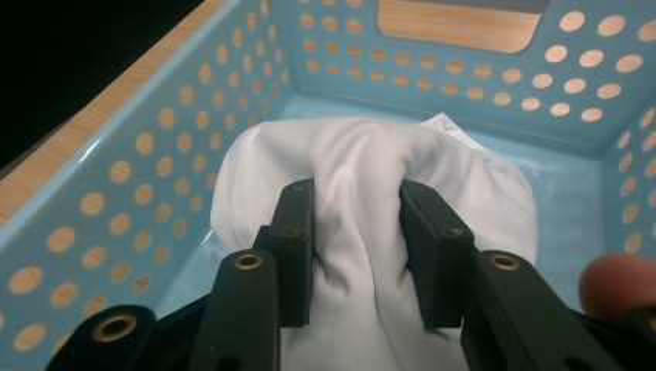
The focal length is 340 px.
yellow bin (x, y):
not in this picture
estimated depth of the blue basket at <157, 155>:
14.2 centimeters
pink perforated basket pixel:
no pink perforated basket in view
